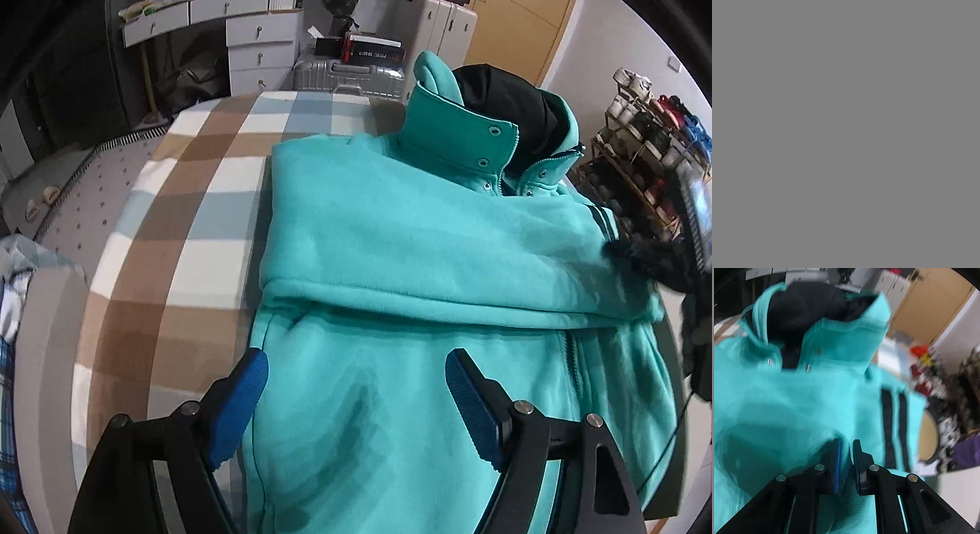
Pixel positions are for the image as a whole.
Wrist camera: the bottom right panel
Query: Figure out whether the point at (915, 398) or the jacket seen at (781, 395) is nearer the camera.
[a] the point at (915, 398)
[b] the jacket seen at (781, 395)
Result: b
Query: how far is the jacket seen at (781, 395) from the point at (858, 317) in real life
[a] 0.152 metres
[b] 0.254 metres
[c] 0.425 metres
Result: a
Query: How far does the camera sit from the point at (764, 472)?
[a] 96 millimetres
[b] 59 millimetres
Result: a
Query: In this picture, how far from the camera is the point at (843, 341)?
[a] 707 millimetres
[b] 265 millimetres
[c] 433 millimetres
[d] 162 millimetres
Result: d
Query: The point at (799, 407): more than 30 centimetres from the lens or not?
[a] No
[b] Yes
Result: a
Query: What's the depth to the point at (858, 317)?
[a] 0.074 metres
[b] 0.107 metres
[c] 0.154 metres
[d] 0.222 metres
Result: c
